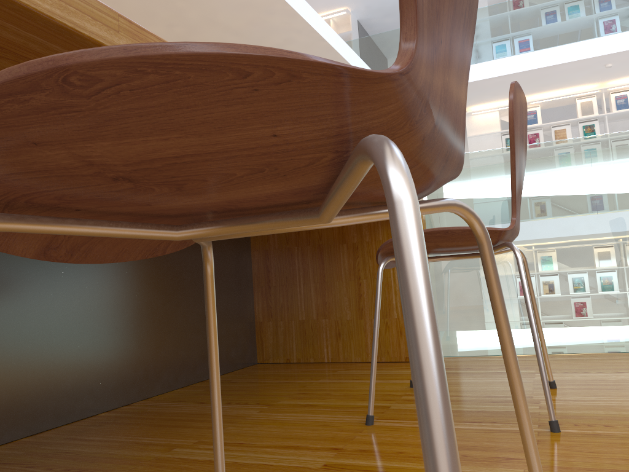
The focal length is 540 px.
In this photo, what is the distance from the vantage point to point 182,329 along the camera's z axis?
70.8 inches

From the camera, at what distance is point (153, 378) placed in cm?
165

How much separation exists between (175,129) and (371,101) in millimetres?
91

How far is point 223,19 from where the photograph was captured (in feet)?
17.5

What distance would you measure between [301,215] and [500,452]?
0.73m

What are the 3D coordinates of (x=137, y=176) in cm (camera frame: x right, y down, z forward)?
(-10, -3, 29)

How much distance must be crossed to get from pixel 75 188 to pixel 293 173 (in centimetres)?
13

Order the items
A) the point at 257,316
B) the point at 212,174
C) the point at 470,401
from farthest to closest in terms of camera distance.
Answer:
the point at 257,316
the point at 470,401
the point at 212,174

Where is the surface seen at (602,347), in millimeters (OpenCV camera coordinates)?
(1001, 387, 1891)

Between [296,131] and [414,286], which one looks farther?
[296,131]

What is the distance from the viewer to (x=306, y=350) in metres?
2.15

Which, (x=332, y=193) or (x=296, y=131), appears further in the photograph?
(x=332, y=193)

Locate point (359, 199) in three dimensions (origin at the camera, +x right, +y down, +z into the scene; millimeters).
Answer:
(33, -26, 394)

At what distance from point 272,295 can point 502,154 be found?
3.45 feet

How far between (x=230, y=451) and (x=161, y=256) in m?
0.86

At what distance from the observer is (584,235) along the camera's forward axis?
193cm

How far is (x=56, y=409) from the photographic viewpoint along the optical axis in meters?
1.32

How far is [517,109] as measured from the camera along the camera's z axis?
1112 millimetres

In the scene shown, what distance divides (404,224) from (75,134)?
0.16 metres

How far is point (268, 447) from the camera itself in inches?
40.5

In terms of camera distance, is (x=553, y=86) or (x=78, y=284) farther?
(x=553, y=86)

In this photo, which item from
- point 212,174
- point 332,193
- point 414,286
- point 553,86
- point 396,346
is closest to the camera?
point 414,286

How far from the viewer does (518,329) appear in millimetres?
1981
